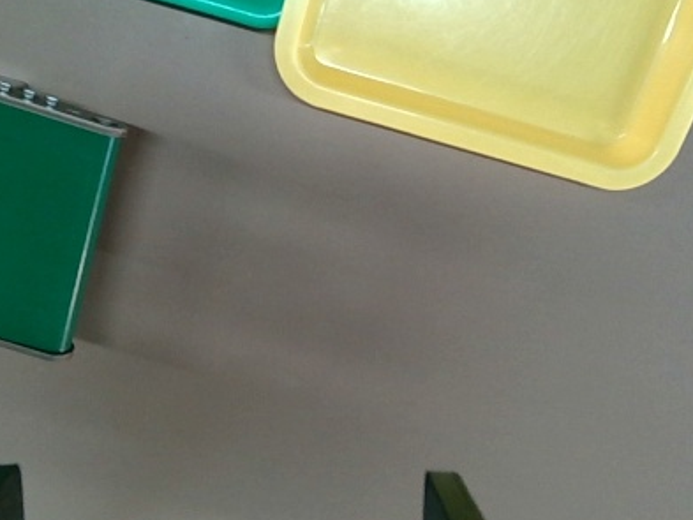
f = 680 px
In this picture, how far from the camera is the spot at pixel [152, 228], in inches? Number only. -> 18.8
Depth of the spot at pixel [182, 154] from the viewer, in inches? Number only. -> 18.2
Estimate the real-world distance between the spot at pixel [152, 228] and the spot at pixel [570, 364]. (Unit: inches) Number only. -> 12.7
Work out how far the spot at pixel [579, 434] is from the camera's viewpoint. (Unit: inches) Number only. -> 21.6
